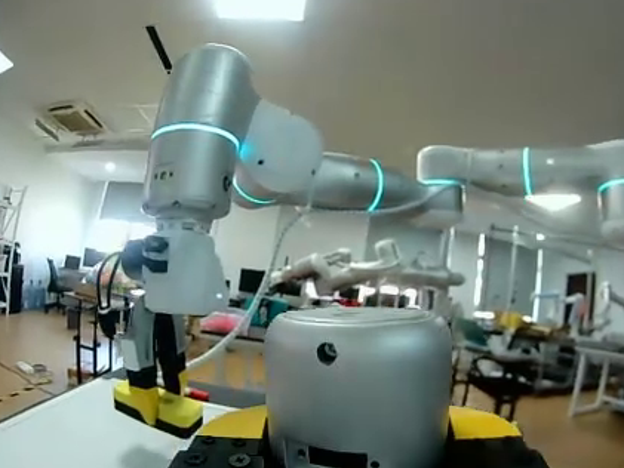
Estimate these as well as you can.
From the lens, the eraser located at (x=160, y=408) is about 0.27 m away.
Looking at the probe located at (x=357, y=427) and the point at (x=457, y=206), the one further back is the point at (x=457, y=206).
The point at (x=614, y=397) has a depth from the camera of 1.81 m.
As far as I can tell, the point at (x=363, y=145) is 3.42 m from the camera.
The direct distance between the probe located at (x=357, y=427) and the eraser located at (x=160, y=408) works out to 0.30 m.
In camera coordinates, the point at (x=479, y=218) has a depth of 4.37 m.
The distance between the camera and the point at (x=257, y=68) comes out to 2.33 m.
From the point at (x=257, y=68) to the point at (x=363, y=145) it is 1.56 m.
